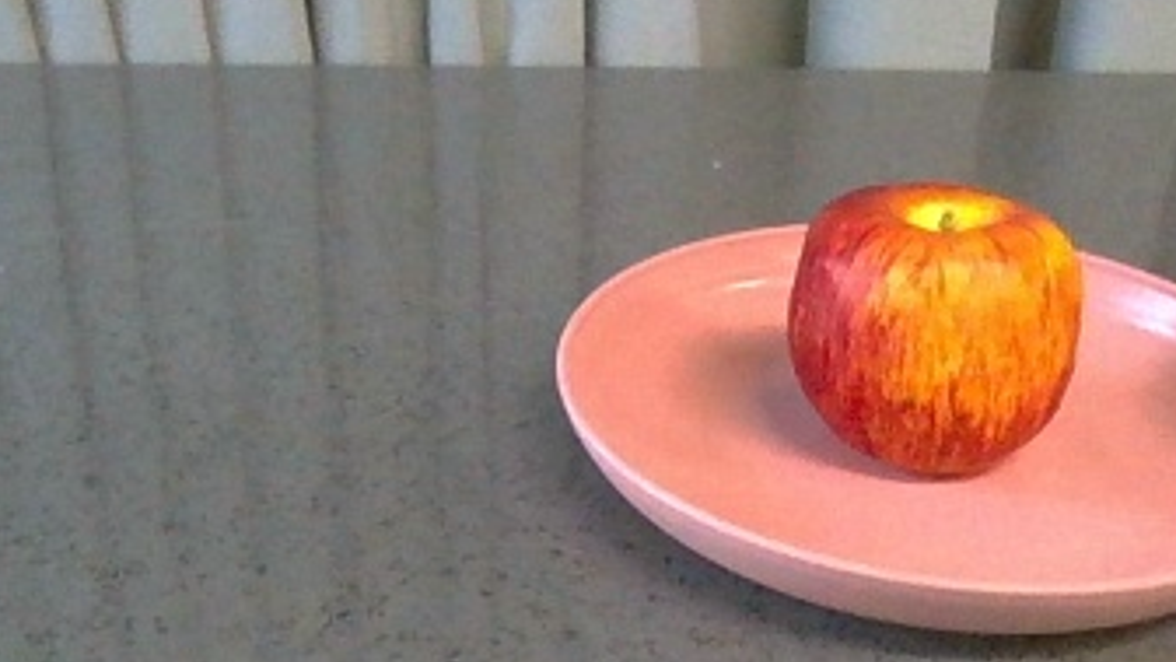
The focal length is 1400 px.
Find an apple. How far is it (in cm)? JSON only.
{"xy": [939, 292], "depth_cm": 31.8}
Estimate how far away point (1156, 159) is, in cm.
59.8
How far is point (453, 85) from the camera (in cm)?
68.9
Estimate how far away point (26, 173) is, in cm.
57.8
